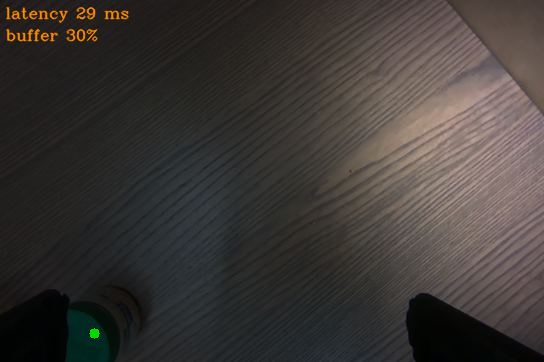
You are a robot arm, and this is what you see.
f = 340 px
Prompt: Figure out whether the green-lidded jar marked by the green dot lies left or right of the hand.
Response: For the green-lidded jar marked by the green dot, it's left.

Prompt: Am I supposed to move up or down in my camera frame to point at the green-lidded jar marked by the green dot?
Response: It has to go down to point at the green-lidded jar marked by the green dot.

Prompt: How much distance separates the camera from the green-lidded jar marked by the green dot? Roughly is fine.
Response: Approximately 10 inches.

